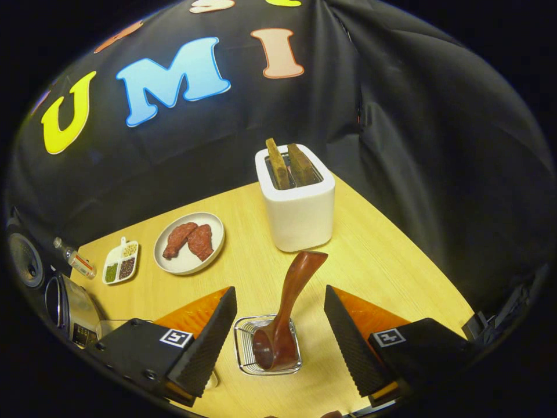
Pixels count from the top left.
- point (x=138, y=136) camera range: 16 inches
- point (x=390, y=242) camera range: 13 inches
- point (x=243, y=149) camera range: 24 inches
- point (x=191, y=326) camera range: 3 inches
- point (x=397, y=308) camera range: 9 inches
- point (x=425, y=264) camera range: 11 inches
